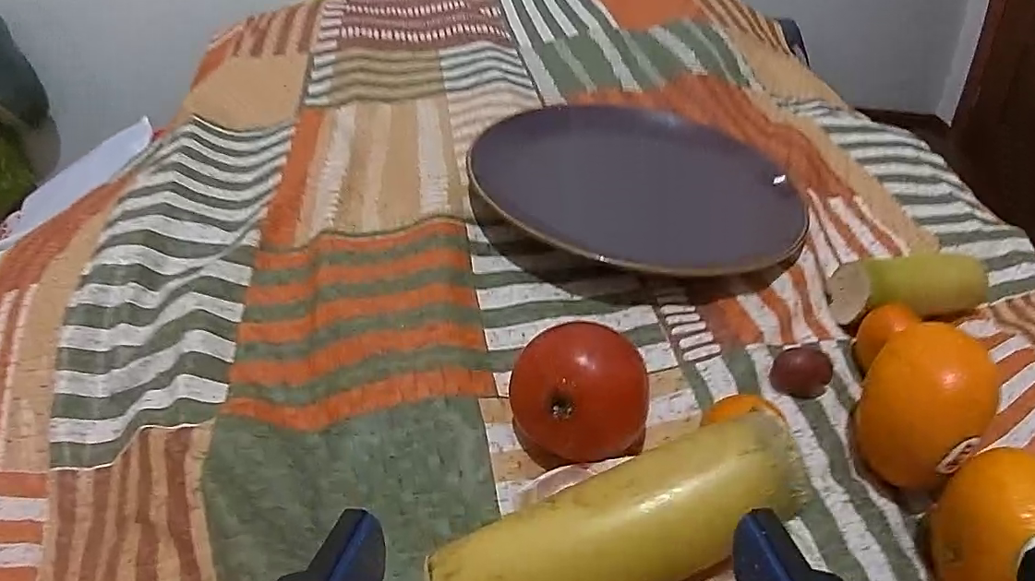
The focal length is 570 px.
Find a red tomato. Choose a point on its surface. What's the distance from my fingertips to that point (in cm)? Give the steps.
Where the fingertips would meet: at (560, 517), depth: about 13.1 cm
Red tomato: at (580, 389), depth: about 18.0 cm
Forward = object depth - fingertip depth = 18.0 - 13.1 = 4.9 cm
Right of the fingertips: about 0.6 cm
Down from the fingertips: about -2.8 cm
Total distance = sqrt(forward^2 + right^2 + down^2) = sqrt(4.9^2 + 0.6^2 + (-2.8)^2) = 5.7 cm
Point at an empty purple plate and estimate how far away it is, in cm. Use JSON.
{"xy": [638, 190], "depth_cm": 31.2}
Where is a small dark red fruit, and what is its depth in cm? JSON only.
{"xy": [802, 370], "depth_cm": 21.7}
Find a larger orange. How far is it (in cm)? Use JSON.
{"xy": [924, 402], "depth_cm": 17.3}
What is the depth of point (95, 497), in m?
0.186
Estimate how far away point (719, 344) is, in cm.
23.8
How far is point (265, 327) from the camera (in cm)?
23.5
